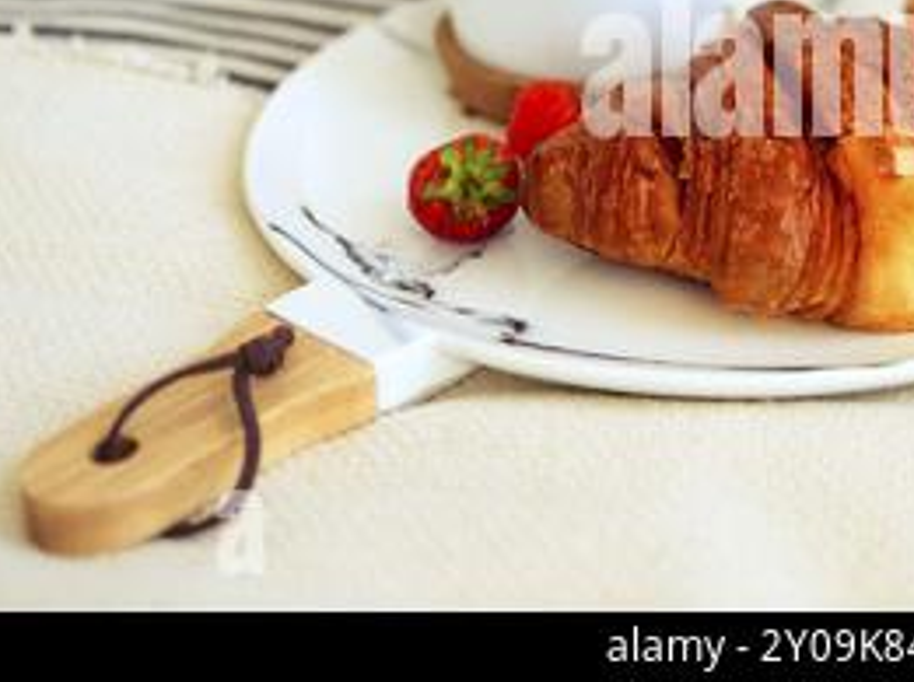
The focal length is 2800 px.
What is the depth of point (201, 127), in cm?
76.3
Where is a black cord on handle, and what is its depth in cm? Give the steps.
Location: (243, 403)
Endpoints: (166, 536), (288, 327)
Size in the image = sqrt((288 - 166)^2 + (536 - 327)^2) = 242 px
Real size ≈ 5.5 cm
Depth = focal length * real size / size in the image = 2800 * 5.5 / 242 = 63.6 cm
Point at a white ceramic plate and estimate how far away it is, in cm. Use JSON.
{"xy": [674, 320], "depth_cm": 67.9}
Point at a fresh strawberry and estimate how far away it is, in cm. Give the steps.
Location: (464, 187)
Endpoints: (414, 218), (513, 159)
Size in the image = sqrt((513 - 414)^2 + (218 - 159)^2) = 115 px
Real size ≈ 2.9 cm
Depth = focal length * real size / size in the image = 2800 * 2.9 / 115 = 70.6 cm
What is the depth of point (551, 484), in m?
0.624
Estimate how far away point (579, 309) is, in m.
0.682
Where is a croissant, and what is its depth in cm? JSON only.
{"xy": [845, 197], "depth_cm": 66.5}
